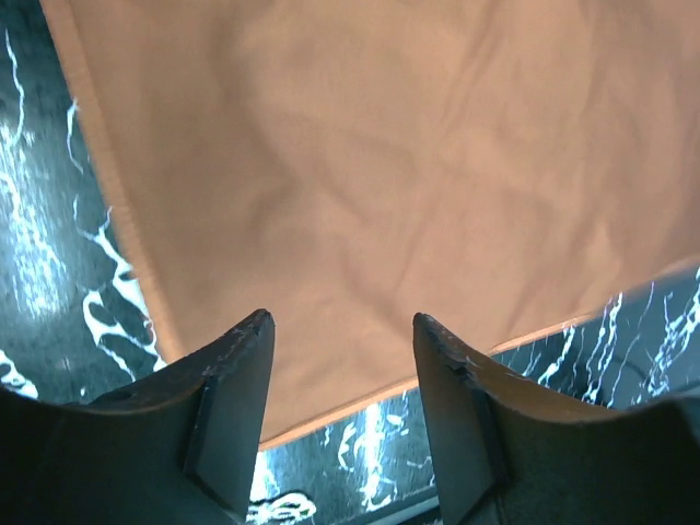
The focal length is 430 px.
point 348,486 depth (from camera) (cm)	28.2
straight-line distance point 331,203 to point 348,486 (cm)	19.2
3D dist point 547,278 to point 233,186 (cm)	22.1
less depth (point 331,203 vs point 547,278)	point 331,203
